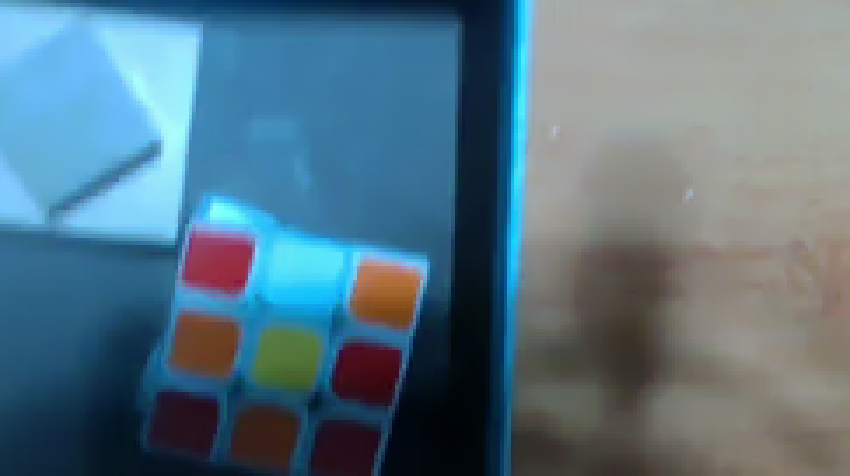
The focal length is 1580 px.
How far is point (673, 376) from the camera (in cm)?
42.3
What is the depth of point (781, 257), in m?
0.418
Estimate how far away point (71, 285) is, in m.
0.406
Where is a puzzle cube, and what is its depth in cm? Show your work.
Location: (281, 362)
Edges: (170, 322), (405, 379)
Size in the image = sqrt((405 - 170)^2 + (379 - 322)^2) = 242 px
Real size ≈ 5.4 cm
Depth = focal length * real size / size in the image = 1580 * 5.4 / 242 = 35.3 cm
